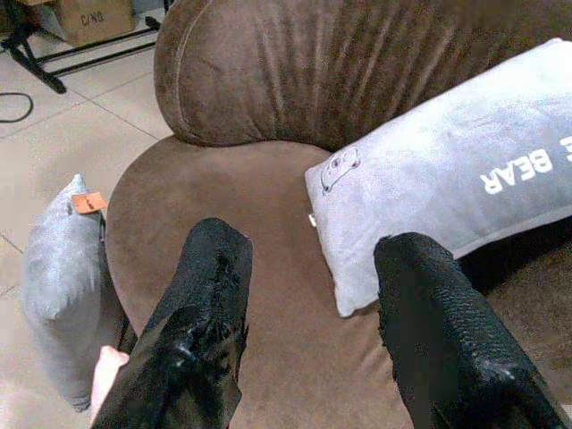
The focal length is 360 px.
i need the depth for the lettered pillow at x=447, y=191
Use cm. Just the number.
40.9

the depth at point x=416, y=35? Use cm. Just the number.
60.2

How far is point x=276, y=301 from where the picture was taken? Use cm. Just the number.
48.3

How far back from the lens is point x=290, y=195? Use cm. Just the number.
62.5

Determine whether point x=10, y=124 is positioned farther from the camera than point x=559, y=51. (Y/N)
Y.

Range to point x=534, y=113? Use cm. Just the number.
38.1

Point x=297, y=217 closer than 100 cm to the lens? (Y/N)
Y.

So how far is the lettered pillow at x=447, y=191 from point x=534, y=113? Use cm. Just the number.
11.7

